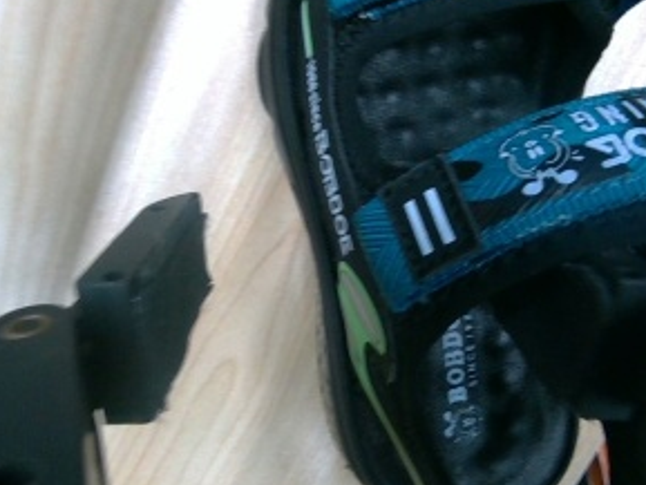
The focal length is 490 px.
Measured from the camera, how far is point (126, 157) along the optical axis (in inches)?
5.75

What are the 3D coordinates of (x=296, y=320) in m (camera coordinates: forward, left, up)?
(0.157, 0.009, -0.025)

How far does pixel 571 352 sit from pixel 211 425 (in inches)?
4.83

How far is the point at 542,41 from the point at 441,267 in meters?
0.075

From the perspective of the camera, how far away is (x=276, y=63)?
125 millimetres

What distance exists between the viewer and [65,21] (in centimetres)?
13.8

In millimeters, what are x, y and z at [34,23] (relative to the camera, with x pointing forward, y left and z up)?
(138, 84, 64)

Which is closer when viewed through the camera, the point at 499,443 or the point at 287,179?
the point at 499,443

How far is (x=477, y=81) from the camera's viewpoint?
122 mm

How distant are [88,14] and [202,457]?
0.144m

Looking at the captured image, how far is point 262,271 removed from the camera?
15.3 centimetres

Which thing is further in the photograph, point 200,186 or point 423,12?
point 200,186

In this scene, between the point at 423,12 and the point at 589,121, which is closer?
the point at 589,121

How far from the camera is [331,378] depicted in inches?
6.01

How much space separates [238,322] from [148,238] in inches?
2.94

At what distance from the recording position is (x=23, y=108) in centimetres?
14.3

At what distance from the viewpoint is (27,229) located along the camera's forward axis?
5.89 inches
